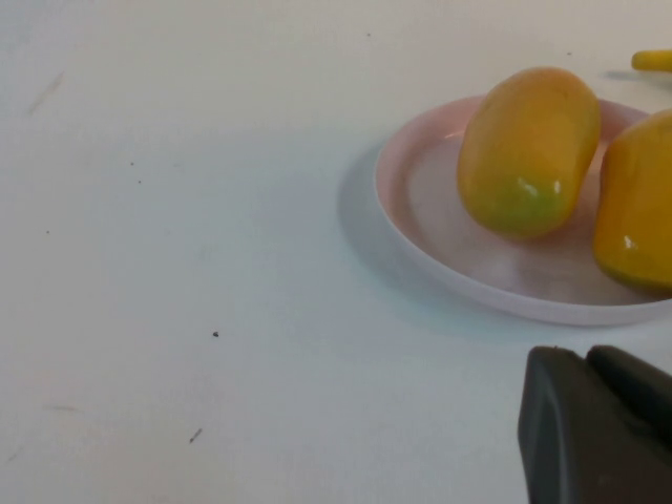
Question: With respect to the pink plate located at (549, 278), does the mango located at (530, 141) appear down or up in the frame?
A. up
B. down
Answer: A

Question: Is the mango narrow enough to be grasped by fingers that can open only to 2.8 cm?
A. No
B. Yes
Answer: A

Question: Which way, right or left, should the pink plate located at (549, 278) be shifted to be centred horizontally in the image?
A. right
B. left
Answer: B

